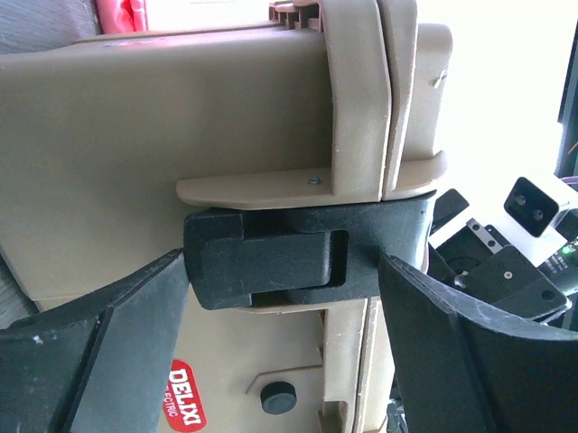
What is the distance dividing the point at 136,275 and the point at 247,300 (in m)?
0.050

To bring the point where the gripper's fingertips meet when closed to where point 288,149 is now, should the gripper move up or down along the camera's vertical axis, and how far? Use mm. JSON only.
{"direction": "up", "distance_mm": 45}

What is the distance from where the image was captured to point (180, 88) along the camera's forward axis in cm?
13.1

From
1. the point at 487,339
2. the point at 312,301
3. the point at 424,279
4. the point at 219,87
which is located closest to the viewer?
the point at 487,339

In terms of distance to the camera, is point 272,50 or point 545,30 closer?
point 272,50

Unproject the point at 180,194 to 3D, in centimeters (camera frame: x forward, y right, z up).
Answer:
(13.9, -4.3, 0.9)

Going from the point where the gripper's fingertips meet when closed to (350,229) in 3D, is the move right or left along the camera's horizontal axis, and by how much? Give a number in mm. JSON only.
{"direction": "right", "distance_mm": 26}

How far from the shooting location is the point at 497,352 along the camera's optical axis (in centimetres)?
6.6

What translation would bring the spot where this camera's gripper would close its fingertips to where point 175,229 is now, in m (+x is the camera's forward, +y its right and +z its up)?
(0.007, -0.048, 0.012)

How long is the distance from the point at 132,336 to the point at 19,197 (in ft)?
0.317

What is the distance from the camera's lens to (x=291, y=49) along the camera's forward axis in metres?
0.129

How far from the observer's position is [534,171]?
11.25 inches

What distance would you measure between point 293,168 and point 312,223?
25mm

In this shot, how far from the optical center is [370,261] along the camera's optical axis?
0.148m

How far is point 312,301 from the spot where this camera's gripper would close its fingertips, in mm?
23

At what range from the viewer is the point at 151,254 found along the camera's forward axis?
16.2cm

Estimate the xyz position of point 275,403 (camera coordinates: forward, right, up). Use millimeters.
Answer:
(210, -8, -111)

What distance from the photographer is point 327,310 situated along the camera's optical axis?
0.555 ft

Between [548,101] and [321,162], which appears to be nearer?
[321,162]

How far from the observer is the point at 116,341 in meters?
0.085

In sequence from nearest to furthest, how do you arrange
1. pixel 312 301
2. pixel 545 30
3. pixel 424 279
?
1. pixel 424 279
2. pixel 312 301
3. pixel 545 30

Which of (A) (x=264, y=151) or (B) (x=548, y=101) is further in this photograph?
(B) (x=548, y=101)

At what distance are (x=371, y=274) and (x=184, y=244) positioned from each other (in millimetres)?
78

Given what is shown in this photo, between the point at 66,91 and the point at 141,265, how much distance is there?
7.8cm

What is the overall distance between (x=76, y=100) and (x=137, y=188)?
0.129 feet

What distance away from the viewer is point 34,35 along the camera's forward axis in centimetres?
19.8

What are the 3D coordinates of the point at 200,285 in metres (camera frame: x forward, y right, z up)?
(0.143, -0.036, -0.027)
